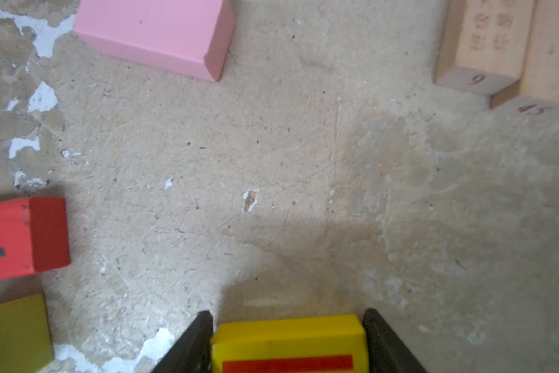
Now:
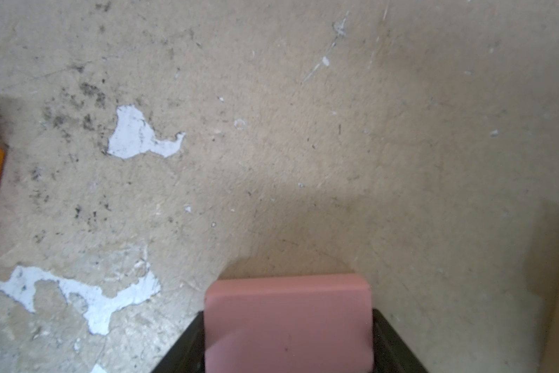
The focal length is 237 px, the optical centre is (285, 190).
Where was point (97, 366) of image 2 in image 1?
[42, 83]
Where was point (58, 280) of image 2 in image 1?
[12, 17]
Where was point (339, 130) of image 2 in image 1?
out of view
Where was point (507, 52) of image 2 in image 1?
out of view
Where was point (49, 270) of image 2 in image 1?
[6, 9]
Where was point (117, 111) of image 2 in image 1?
out of view
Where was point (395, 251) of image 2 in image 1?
out of view
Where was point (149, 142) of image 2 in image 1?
out of view
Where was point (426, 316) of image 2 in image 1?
[325, 18]
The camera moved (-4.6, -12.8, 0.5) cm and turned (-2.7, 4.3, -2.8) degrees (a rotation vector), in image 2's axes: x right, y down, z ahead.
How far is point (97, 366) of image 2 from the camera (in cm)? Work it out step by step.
In image 1: (42, 83)
Lens distortion: small, but non-square pixels can throw off triangulation
Estimated depth: about 9.8 cm
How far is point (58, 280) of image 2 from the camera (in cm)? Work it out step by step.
In image 1: (12, 17)
Lens distortion: small, but non-square pixels can throw off triangulation
Estimated depth: about 9.8 cm
